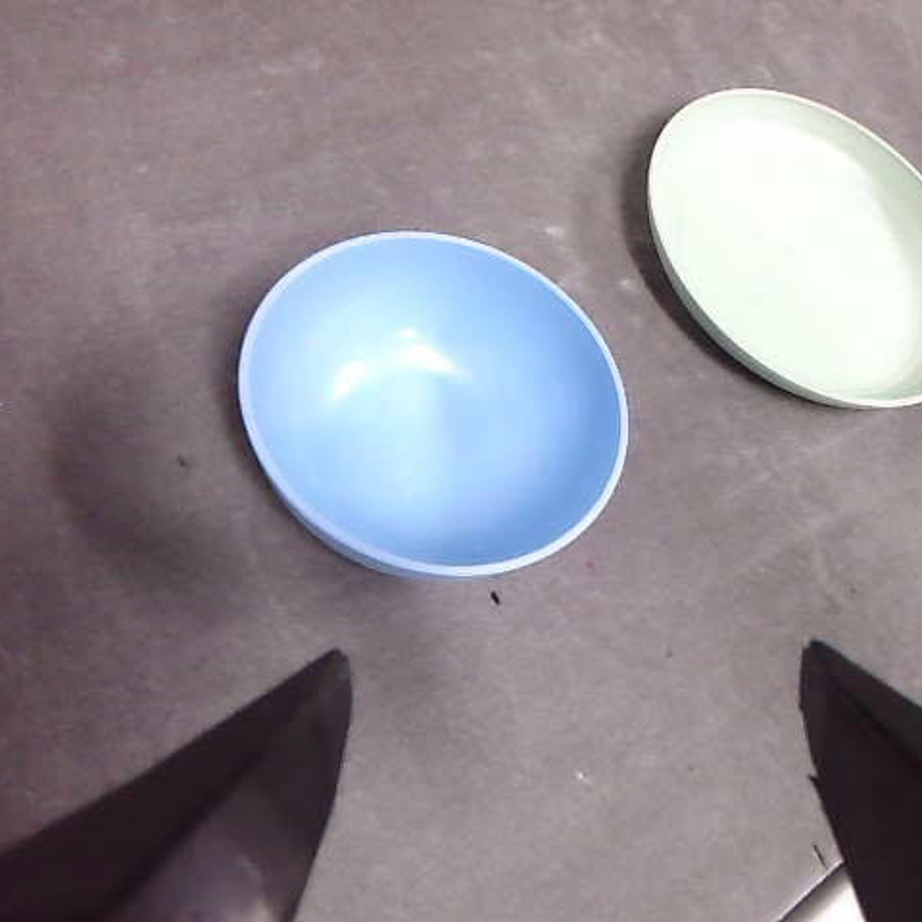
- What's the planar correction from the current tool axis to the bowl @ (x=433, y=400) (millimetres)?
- 61 millimetres left and 30 millimetres down
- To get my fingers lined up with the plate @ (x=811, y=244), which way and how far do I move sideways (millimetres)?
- 128 millimetres right
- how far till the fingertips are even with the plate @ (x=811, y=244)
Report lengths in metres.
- 0.39 metres
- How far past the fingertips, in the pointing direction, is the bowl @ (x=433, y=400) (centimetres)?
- 24 centimetres
